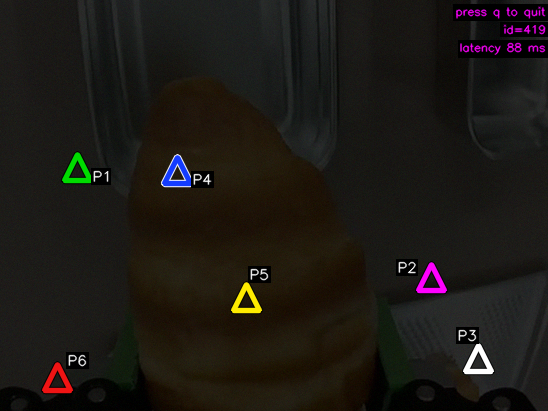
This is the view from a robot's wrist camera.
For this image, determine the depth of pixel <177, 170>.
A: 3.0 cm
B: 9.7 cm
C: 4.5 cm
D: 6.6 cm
B: 9.7 cm
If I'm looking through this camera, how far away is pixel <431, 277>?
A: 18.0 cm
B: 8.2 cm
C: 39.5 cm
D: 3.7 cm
C: 39.5 cm
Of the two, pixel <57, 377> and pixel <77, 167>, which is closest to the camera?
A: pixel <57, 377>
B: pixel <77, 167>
B: pixel <77, 167>
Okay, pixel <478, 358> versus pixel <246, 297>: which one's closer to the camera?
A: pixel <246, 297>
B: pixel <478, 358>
A: pixel <246, 297>
